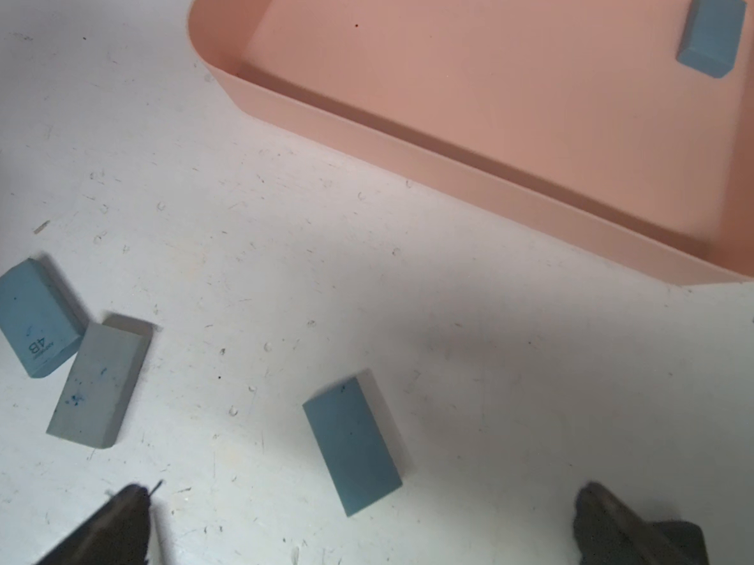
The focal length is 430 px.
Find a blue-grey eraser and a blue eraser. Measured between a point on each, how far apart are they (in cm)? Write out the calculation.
Blue-grey eraser: at (101, 382), depth ≈ 17.9 cm
Blue eraser: at (25, 302), depth ≈ 18.6 cm
Offset across the image ≈ 4.9 cm
Depth offset = 18.6 − 17.9 = 0.7 cm
Straight-line distance = √(offset across the image² + depth offset²) = √(4.9² + 0.7²) = 4.9 cm
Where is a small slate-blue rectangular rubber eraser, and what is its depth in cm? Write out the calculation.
Location: (352, 446)
Edges: (323, 458), (380, 434)
Apparent size = √((380 − 323)² + (458 − 434)²) = 62 px
True size ≈ 2.5 cm
Distance from the camera = focal length × true size / apparent size = 430 × 2.5 / 62 = 17.3 cm
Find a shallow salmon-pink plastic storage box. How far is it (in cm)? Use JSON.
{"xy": [450, 29], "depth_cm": 23.4}
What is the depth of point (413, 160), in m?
0.18
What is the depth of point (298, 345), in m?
0.19
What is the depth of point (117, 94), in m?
0.23
